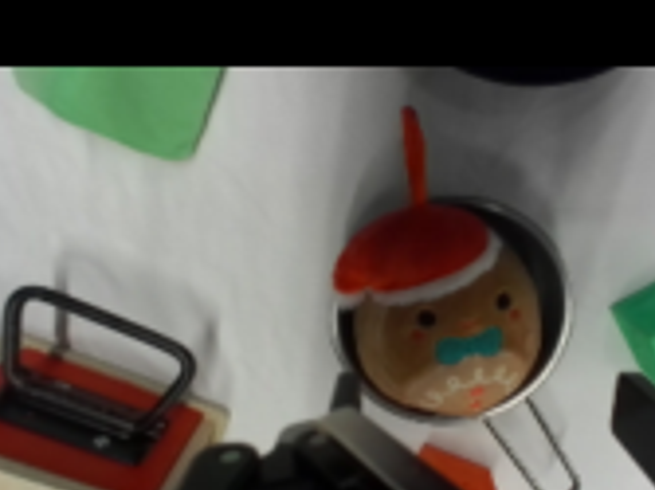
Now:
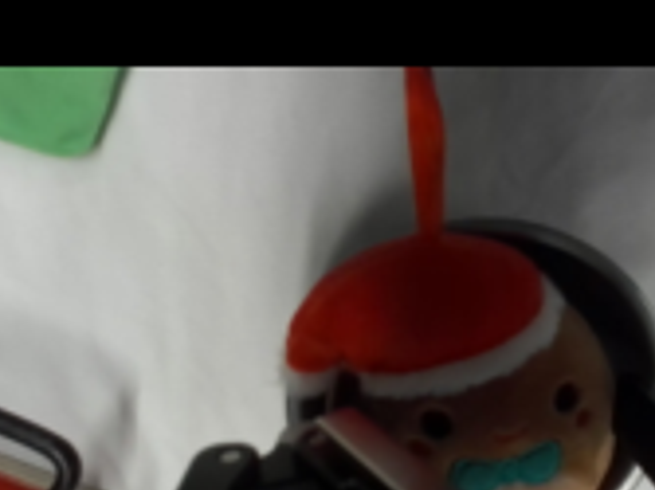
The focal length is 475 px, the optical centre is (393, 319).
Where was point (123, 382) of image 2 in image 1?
[209, 315]
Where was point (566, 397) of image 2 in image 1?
[503, 300]
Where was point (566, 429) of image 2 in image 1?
[499, 318]
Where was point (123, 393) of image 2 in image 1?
[209, 323]
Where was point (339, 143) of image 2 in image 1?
[356, 144]
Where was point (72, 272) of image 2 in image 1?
[175, 238]
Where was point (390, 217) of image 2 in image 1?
[392, 194]
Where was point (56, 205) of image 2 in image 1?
[165, 192]
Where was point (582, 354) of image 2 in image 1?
[508, 275]
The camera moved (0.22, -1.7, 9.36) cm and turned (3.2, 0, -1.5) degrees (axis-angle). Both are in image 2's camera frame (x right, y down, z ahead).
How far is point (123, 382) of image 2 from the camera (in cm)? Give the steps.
Same point in image 1: (209, 315)
Lens distortion: small
With the camera's turn undone = (209, 315) rotated by (-3.2, 0, 1.5) degrees = (209, 337)
Parallax in x = 209 - 123 = 86 px
Pixels from centre = 209 - 393 = -184 px
Depth = (focal length · move right - pixels from centre · move ahead) / parallax = (475 · 0.22 - (-184) · 9.36) / 86 = (104.5 - (-1722.24)) / 86 = 1826.74 / 86 = 21.2 cm
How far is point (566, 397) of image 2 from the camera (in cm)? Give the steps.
Same point in image 1: (503, 300)
Lens distortion: small
With the camera's turn undone = (503, 300) rotated by (-3.2, 0, 1.5) degrees = (503, 329)
Parallax in y = 329 - 397 = -68 px
Pixels from centre = 329 - 319 = 10 px
Depth = (focal length · move down - pixels from centre · move ahead) / parallax = (475 · (-1.7) - 10 · 9.36) / (-68) = (-807.5 - 93.6) / (-68) = -901.1 / (-68) = 13.3 cm
